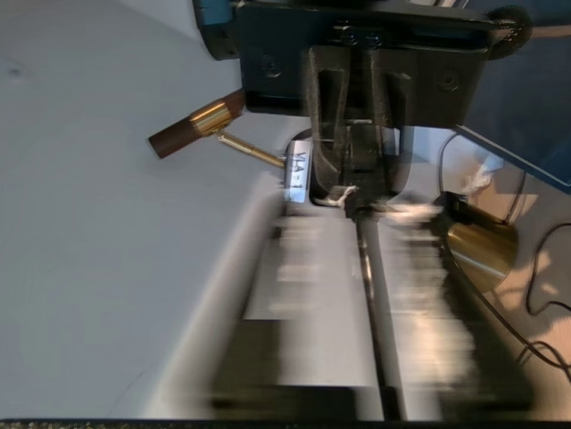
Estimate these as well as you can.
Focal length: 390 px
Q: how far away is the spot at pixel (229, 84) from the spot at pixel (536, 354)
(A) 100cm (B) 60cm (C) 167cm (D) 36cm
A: B
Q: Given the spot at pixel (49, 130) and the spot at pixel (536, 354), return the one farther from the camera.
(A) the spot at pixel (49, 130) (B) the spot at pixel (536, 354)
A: A
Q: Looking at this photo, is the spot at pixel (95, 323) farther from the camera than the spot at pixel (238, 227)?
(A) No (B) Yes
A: A
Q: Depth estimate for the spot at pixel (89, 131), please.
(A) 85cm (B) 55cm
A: B
